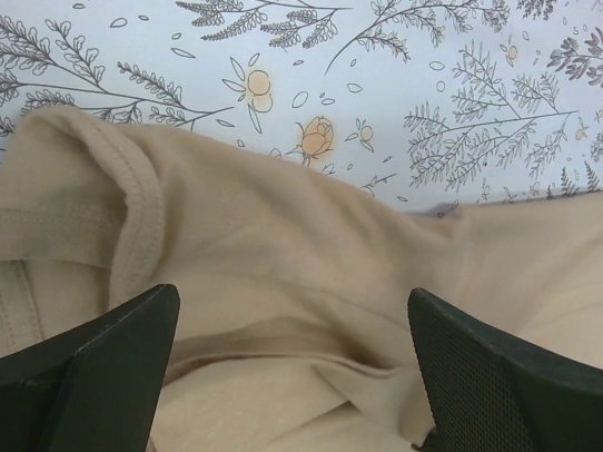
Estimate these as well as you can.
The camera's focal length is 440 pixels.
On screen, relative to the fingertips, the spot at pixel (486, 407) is lower.
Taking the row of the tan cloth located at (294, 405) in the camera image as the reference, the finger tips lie above it.
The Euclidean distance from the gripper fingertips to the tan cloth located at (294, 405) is 107 mm.
